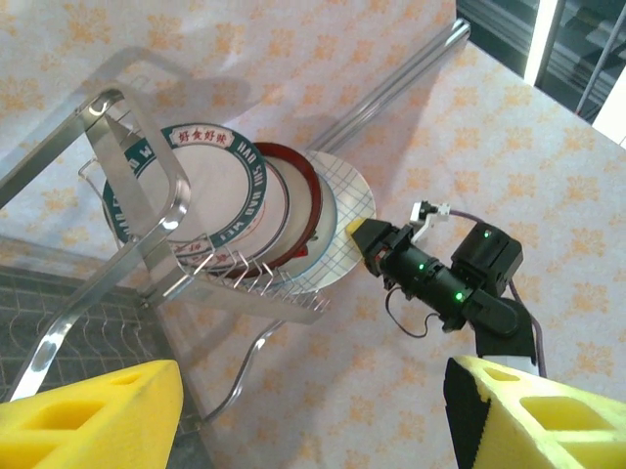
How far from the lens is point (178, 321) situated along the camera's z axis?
913 mm

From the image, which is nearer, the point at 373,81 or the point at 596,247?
the point at 596,247

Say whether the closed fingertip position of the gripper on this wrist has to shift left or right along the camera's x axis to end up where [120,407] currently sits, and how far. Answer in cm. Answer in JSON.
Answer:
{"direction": "left", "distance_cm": 3.5}

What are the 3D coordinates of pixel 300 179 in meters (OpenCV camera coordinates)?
(-0.010, -0.076, 0.519)

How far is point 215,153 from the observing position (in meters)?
0.46

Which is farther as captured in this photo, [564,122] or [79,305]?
[564,122]

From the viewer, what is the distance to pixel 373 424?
700 mm

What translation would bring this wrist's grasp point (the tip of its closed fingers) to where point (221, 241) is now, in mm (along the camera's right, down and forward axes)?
(-89, -28, 298)

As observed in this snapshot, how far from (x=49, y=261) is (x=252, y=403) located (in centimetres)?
47.5

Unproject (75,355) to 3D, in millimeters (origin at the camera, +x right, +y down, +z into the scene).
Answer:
(-357, 184, 585)

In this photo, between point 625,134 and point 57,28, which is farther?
point 625,134

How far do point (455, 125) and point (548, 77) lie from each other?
2819mm

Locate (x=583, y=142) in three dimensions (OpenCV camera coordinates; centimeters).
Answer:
(49.0, -16.6, 67.9)

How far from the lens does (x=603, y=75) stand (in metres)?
2.43

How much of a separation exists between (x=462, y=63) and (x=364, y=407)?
72.6 cm

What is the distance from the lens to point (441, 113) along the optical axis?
79.9cm

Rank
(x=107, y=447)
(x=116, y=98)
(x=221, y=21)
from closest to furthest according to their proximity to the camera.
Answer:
(x=107, y=447)
(x=116, y=98)
(x=221, y=21)

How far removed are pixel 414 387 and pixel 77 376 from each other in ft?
1.81

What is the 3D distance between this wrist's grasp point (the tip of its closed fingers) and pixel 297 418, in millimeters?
735

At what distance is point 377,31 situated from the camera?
71.4cm

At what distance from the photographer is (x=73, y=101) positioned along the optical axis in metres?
0.51

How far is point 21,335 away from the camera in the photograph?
20.90 inches

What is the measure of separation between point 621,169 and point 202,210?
2.261ft

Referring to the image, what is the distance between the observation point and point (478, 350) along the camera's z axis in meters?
0.43

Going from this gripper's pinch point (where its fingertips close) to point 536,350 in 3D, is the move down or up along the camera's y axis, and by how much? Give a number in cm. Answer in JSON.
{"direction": "down", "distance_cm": 8.9}

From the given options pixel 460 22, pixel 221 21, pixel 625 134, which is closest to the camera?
pixel 221 21

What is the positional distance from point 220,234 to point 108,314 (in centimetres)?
43.3
